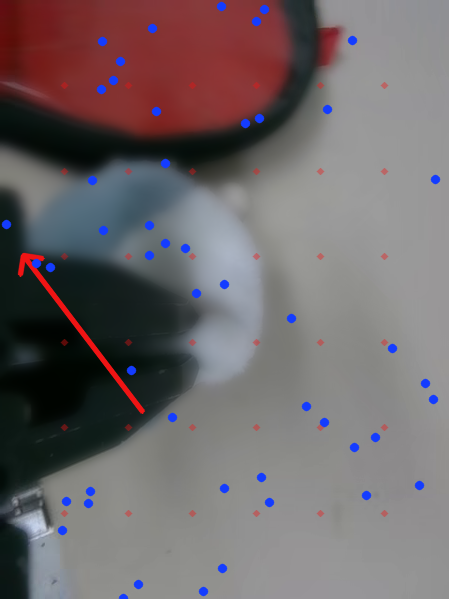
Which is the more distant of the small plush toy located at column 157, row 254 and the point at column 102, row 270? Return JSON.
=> {"estimate": "small plush toy located at column 157, row 254"}
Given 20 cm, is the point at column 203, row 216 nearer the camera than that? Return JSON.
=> {"estimate": true}
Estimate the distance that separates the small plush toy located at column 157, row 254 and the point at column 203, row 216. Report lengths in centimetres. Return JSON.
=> {"estimate_cm": 1.7}
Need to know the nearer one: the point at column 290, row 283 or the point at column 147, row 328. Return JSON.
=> {"estimate": "point at column 147, row 328"}
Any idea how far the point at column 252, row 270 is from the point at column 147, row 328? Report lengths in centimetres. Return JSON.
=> {"estimate_cm": 4.4}
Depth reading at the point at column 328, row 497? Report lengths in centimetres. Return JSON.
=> {"estimate_cm": 17.4}
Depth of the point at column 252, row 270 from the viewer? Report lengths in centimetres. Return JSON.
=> {"estimate_cm": 10.6}
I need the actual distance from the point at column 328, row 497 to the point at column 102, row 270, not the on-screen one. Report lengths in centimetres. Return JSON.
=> {"estimate_cm": 16.5}
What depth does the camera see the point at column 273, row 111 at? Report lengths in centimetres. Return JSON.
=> {"estimate_cm": 18.3}
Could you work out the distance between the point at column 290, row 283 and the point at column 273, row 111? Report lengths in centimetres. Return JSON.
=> {"estimate_cm": 8.6}
